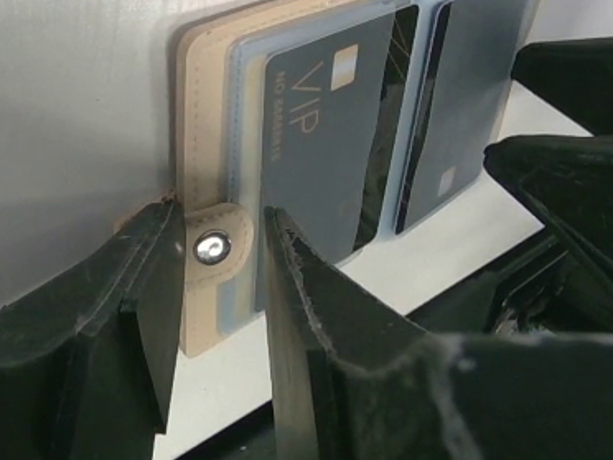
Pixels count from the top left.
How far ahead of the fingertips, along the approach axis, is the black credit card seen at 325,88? 3.3 cm
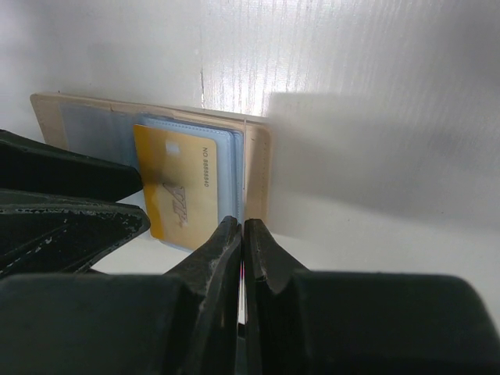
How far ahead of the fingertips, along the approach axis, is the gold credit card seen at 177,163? 4.5 cm
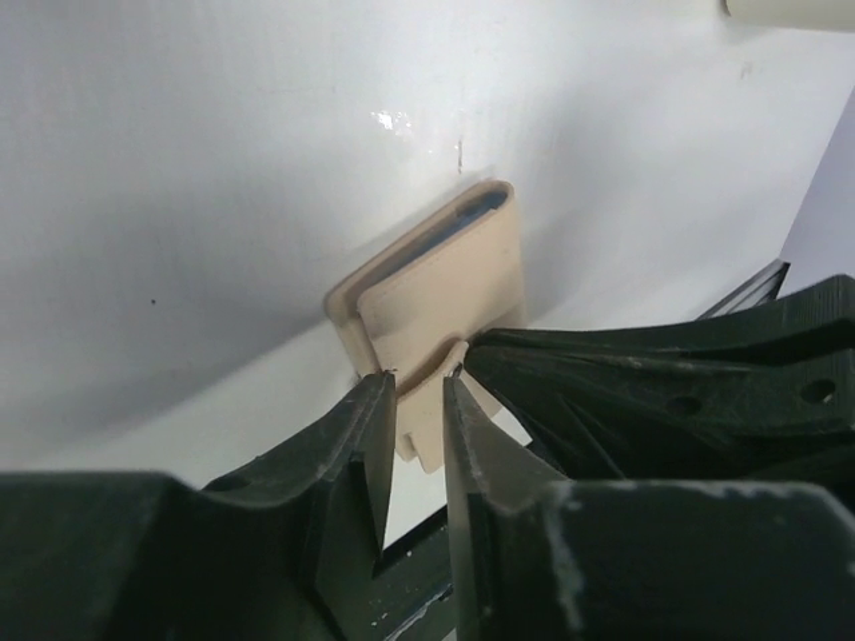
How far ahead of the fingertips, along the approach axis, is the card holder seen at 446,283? 4.2 cm
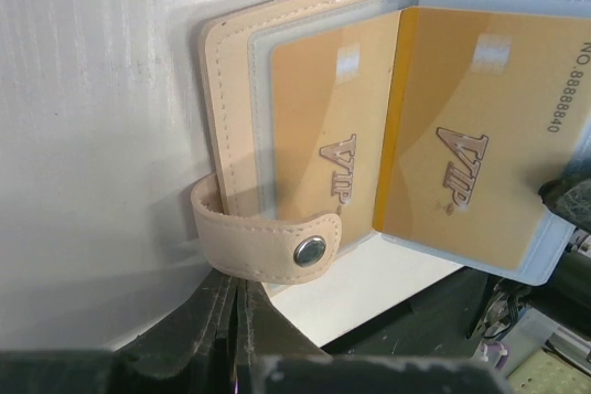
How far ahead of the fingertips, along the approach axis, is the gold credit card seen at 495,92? 3.2 cm
